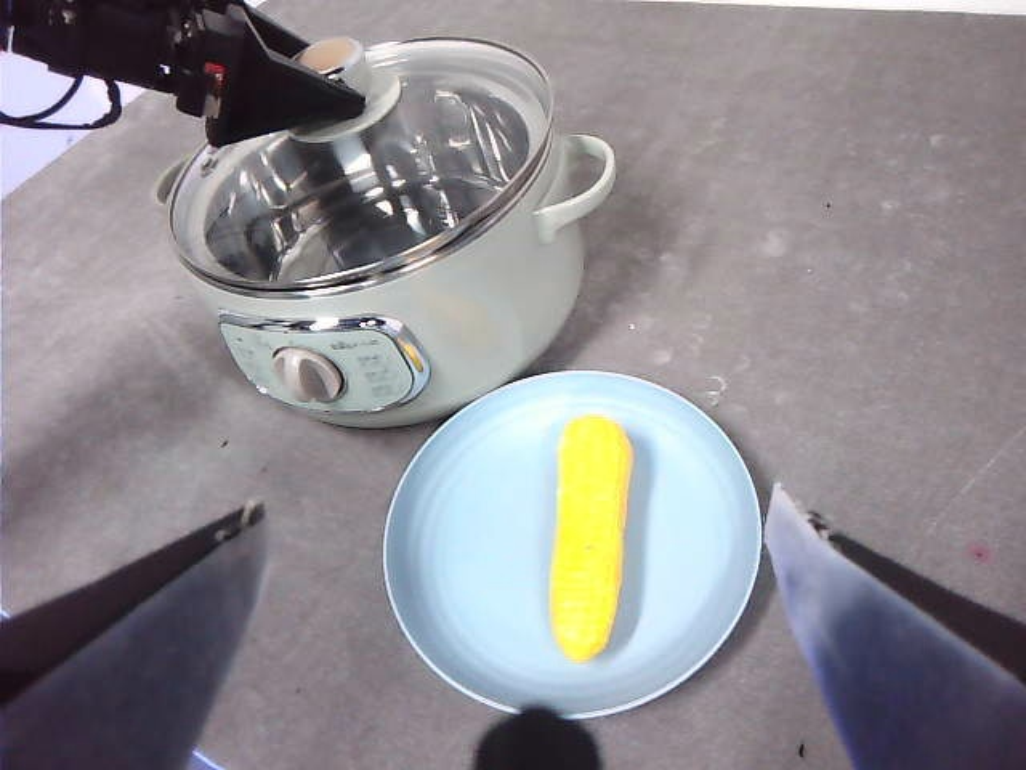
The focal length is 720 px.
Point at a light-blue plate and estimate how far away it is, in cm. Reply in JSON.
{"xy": [472, 517], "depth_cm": 41.5}
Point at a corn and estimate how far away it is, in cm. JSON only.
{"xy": [593, 445], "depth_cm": 39.1}
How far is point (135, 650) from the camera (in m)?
0.090
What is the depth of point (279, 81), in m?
0.362
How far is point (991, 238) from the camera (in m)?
0.479
